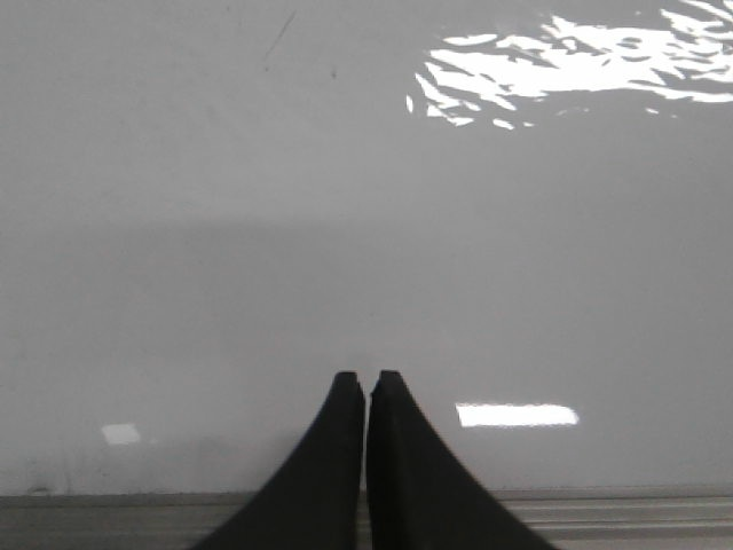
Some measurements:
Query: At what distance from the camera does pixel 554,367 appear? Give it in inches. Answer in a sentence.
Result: From the lens, pixel 554,367 is about 5.6 in away.
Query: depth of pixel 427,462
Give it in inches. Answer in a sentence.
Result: Relative to the camera, pixel 427,462 sits at a depth of 3.2 in.
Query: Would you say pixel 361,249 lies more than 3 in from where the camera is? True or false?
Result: True
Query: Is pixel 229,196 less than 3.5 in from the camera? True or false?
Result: False
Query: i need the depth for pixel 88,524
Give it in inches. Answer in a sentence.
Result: The z-distance from the camera to pixel 88,524 is 5.6 in.
